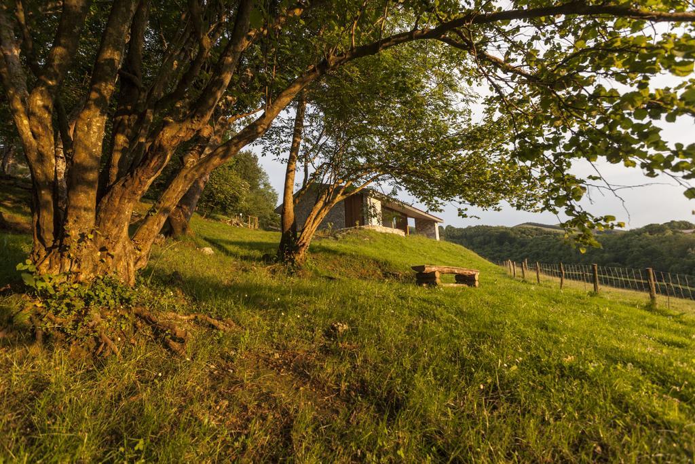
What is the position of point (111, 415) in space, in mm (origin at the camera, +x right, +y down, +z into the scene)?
(-2126, 1652, 2592)

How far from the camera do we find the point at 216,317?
16.8 ft

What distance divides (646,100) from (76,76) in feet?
50.6

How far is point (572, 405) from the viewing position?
341 cm

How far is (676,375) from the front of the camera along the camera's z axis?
13.8 ft

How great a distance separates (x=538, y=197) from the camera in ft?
30.8

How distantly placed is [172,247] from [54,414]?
864 centimetres

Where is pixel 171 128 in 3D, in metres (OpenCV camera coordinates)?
(-2.84, -1.66, 4.63)

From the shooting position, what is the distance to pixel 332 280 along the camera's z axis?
9188mm

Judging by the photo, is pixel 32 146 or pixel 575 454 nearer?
pixel 575 454

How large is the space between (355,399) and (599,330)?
6.18 m

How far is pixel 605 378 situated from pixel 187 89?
26.0ft

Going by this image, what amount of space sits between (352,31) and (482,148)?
610 cm

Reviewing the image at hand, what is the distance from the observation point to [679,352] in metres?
5.45

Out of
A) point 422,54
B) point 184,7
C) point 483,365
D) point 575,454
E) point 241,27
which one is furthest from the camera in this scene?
point 422,54

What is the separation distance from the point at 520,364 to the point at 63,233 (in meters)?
6.90

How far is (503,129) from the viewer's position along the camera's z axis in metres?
8.96

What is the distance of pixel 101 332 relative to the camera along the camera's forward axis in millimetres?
3602

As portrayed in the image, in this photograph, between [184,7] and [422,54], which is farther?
[422,54]

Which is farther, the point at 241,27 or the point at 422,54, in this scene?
the point at 422,54

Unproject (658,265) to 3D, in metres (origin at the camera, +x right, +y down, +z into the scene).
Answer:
(53.91, 5.76, 49.81)

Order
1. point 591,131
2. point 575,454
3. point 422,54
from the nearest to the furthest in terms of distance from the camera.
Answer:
1. point 575,454
2. point 591,131
3. point 422,54

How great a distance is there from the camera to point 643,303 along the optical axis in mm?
12383
